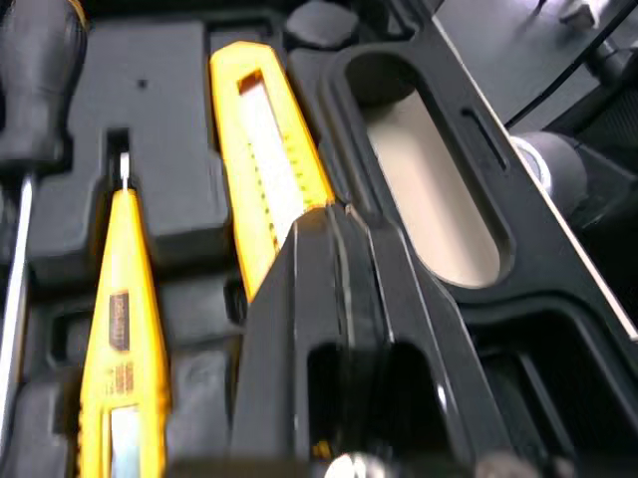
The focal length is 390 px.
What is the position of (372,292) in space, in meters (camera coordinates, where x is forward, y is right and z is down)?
(0.061, 0.008, 0.008)

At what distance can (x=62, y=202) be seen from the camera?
107 millimetres

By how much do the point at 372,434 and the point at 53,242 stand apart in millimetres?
90

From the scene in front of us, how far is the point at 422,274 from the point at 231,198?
62 millimetres

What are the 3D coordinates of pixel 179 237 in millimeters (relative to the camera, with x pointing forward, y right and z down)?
(102, -36, 0)

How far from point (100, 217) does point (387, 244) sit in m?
0.081

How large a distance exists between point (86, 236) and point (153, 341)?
3.5cm

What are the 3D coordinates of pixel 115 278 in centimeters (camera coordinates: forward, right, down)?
(9.7, -5.1, 1.0)

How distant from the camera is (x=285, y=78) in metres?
0.145

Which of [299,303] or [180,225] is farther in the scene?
[180,225]

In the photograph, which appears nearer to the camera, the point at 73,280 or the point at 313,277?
the point at 313,277

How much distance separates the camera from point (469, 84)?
5.49 inches

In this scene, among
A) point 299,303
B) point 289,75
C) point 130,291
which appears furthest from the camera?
point 289,75

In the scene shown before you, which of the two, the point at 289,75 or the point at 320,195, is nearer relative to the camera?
the point at 320,195

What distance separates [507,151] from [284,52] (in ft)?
0.312

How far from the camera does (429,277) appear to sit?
6.6 centimetres

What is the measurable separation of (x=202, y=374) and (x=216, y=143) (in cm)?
7.1

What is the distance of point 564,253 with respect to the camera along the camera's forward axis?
0.109m

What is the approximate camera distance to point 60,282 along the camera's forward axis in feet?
0.328

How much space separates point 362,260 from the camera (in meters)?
0.065

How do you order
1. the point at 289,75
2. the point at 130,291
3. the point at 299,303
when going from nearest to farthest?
the point at 299,303 → the point at 130,291 → the point at 289,75

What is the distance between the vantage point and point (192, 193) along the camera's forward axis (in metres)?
0.109

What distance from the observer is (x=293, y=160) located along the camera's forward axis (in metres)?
0.112
